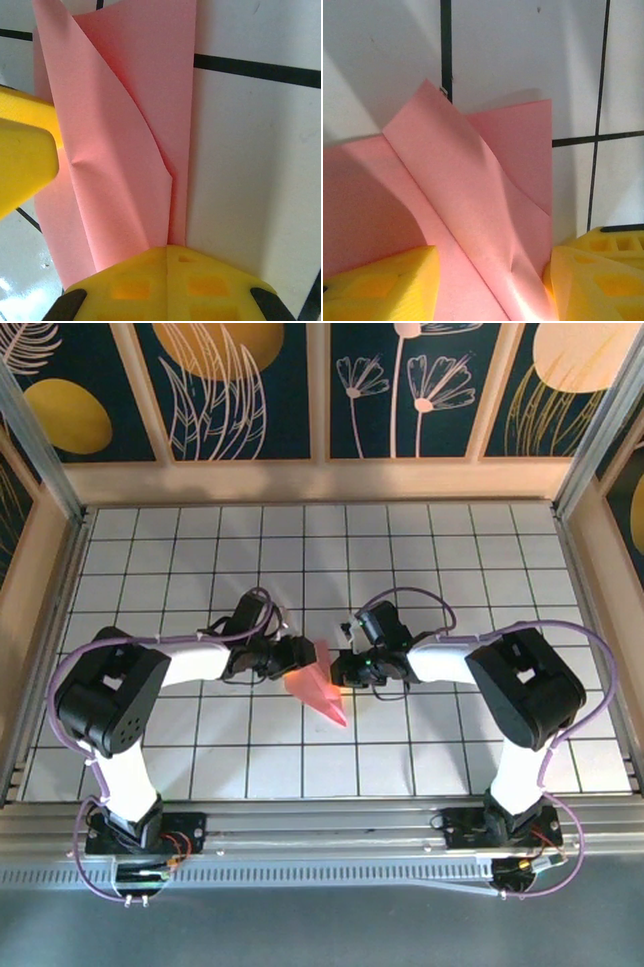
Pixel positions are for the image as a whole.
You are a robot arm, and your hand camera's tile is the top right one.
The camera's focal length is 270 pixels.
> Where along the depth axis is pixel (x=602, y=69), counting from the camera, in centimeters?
Maybe 15 centimeters.
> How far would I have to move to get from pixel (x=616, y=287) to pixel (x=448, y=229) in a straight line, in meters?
Roughly 0.06 meters.
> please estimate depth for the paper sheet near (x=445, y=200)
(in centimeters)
The paper sheet near (x=445, y=200) sits about 9 centimeters away.
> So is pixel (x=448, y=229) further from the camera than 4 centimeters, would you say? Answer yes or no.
Yes
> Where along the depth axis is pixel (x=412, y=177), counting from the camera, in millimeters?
I'd estimate 85 millimeters.
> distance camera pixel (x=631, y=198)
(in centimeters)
The depth is 20 centimeters.
